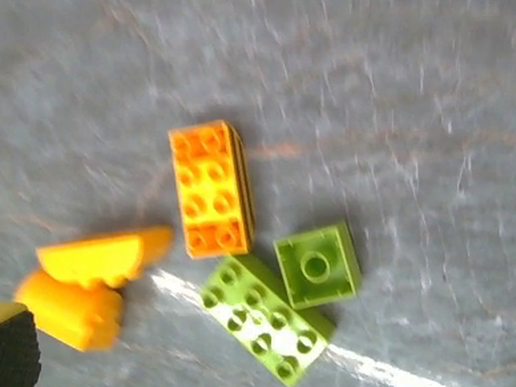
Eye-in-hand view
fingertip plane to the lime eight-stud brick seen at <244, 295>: 12 cm
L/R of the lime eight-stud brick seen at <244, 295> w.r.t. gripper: left
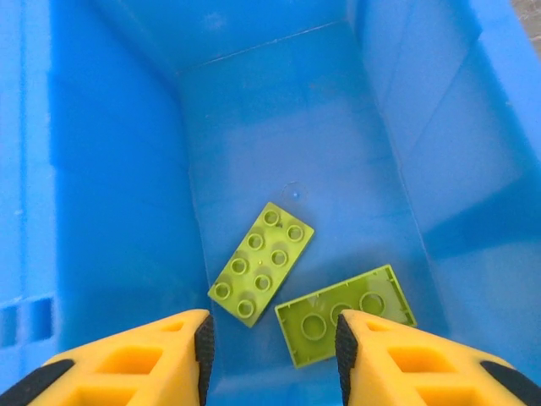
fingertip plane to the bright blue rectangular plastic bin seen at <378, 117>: 13 cm
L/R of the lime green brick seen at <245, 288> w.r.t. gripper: left
